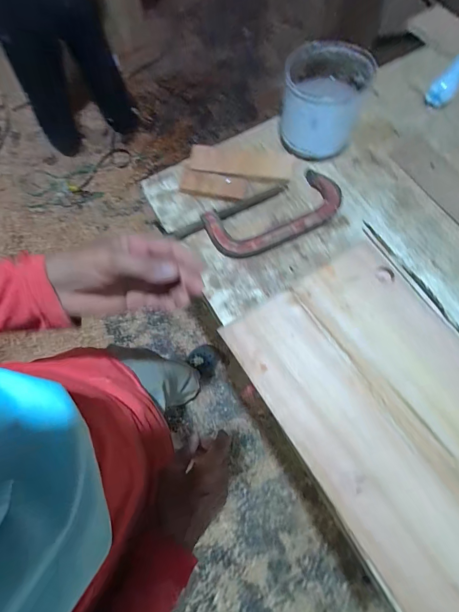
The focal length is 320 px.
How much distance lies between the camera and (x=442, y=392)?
0.54 m

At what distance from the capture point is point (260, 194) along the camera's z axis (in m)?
0.69

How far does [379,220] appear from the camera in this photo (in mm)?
654

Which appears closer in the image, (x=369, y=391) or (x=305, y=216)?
(x=369, y=391)

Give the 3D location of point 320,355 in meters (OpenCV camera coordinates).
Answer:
(0.159, 0.086, 0.546)

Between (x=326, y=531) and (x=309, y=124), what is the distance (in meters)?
1.34

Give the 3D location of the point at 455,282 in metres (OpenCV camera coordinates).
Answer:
(0.438, -0.045, 0.609)

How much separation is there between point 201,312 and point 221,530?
0.88 m

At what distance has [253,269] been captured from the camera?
2.091ft

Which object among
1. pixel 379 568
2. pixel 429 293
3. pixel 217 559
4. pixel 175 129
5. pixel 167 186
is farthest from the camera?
pixel 175 129

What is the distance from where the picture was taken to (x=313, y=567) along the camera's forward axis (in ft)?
3.79

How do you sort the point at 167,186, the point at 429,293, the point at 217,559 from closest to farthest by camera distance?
1. the point at 429,293
2. the point at 167,186
3. the point at 217,559

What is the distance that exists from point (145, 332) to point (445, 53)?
1.38 metres

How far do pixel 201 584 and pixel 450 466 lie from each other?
3.602 feet

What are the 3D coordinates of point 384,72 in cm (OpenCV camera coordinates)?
(40.0, -60.0, 81.4)

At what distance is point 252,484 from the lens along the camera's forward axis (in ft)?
4.12

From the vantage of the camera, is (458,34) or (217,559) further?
(217,559)

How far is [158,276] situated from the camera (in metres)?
0.32

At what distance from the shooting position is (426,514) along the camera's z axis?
47.7 cm

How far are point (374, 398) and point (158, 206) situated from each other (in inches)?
22.73

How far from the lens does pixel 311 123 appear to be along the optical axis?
0.60 metres

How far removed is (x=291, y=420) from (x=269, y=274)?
0.907 feet

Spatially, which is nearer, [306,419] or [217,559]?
[306,419]
